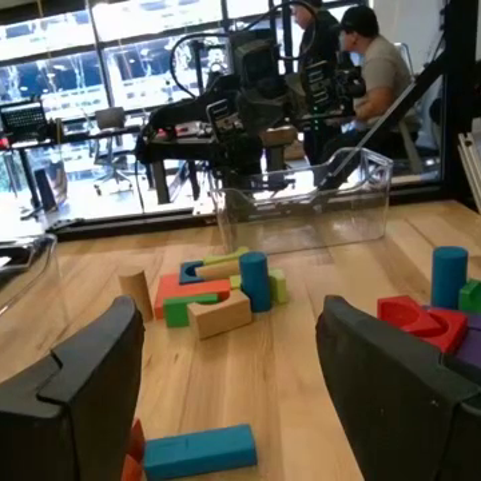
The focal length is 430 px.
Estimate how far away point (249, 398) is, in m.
0.322
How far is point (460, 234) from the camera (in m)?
0.486
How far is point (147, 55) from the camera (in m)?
2.978
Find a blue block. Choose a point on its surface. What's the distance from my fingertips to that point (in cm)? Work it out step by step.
Where the fingertips would meet: at (228, 320), depth ≈ 11.0 cm
Blue block: at (218, 449), depth ≈ 27.5 cm
Forward = object depth − fingertip depth = 27.5 − 11.0 = 16.5 cm
Right of the fingertips ≈ 0.9 cm
Down from the fingertips ≈ 11.1 cm
Straight-line distance = √(forward² + right² + down²) = √(16.5² + 0.9² + 11.1²) = 19.9 cm
